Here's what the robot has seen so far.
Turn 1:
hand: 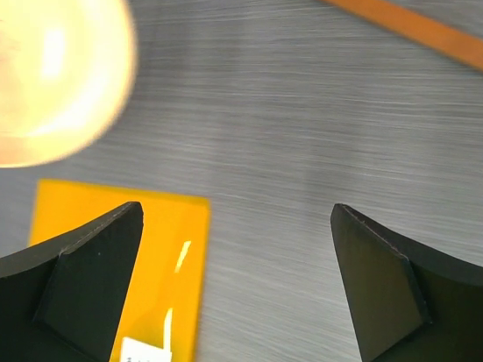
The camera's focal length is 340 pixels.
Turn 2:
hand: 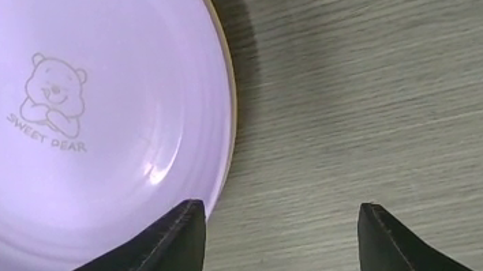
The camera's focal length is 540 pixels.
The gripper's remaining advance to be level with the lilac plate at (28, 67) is 10.8 cm.
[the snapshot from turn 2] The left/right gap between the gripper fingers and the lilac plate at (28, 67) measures 12.1 cm left.
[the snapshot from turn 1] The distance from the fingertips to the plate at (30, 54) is 21.3 cm.
